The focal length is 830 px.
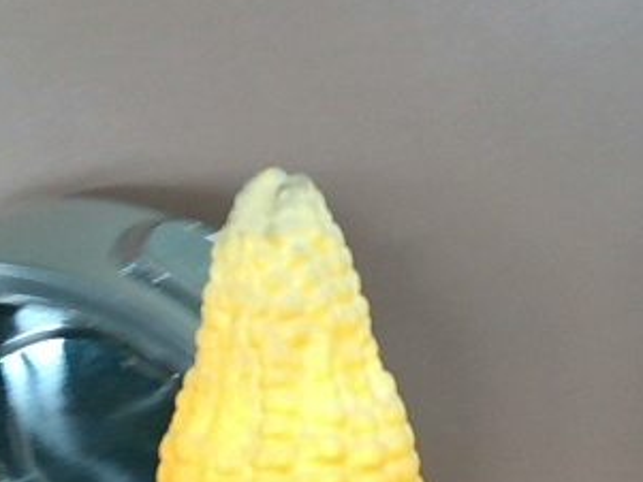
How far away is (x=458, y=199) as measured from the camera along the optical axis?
0.399m

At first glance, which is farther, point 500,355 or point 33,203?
point 500,355

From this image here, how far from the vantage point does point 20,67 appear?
401 mm

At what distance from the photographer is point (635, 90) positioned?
383 mm

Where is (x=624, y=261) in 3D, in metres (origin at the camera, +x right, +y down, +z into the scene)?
(0.148, 0.010, 0.399)

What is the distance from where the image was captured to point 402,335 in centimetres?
41.4

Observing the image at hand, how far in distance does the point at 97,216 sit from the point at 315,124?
0.111 m

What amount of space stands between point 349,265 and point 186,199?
293mm

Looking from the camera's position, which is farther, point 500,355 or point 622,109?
point 500,355

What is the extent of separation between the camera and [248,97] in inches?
15.59

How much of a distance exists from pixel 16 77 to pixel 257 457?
1.103 feet

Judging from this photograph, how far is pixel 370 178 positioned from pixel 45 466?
217 millimetres

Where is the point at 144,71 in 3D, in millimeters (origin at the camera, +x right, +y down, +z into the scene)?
(-81, -77, 397)

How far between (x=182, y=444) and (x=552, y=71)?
1.021 ft

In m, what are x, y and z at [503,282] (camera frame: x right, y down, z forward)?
(0.090, 0.021, 0.405)

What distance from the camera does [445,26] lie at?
38.3 cm

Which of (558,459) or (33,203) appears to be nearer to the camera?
(33,203)

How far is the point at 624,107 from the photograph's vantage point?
0.385 meters

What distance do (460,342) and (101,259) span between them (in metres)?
0.190

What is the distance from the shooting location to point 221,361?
11.9cm

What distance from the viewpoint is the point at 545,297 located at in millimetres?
405
